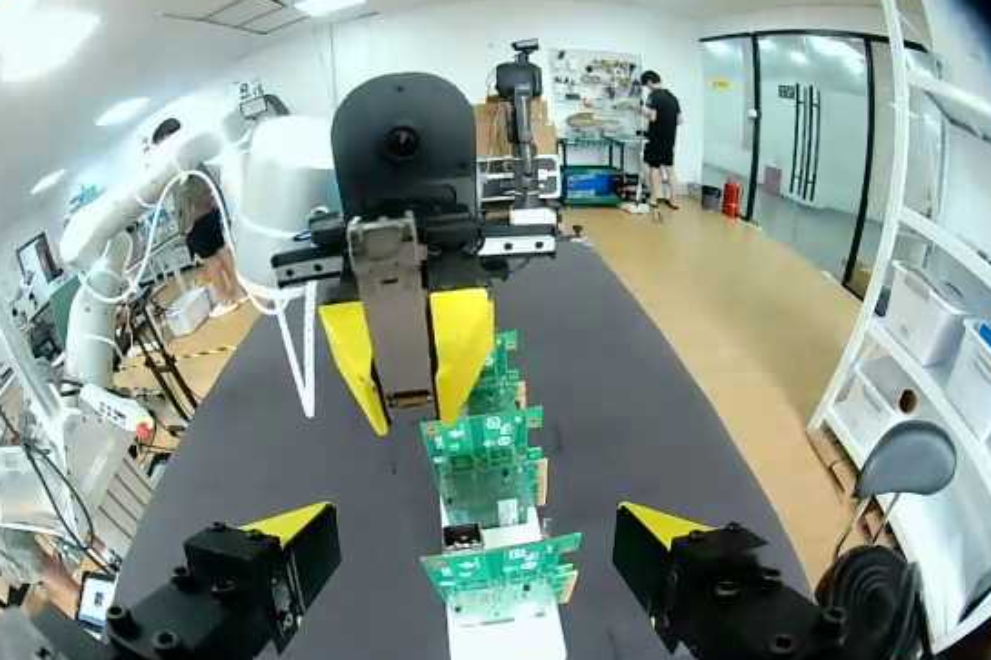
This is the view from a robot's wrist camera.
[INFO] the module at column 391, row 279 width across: 0.6 inches
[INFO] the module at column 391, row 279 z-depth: 3.1 inches
